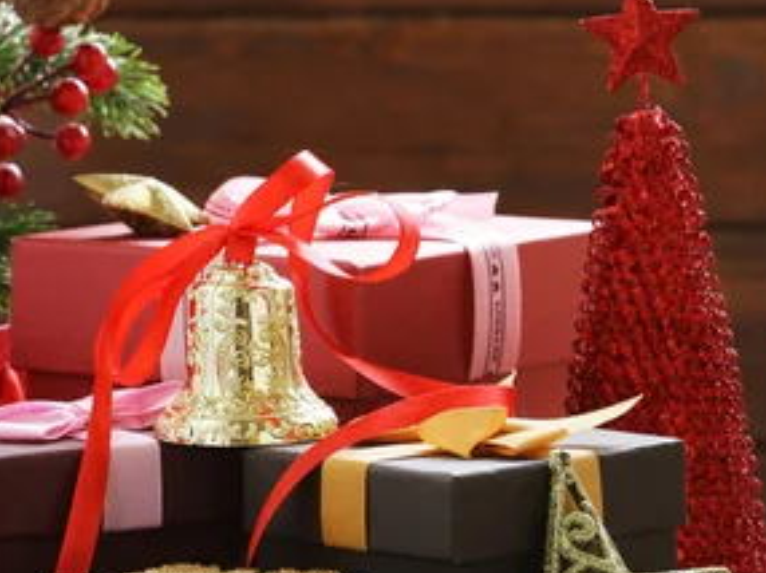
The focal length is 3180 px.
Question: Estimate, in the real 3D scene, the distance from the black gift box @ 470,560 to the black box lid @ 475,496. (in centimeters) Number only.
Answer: 1.8

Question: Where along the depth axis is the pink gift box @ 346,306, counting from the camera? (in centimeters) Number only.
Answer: 95.3

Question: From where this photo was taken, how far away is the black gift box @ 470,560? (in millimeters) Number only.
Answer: 867

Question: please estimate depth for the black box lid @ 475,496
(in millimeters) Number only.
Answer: 867

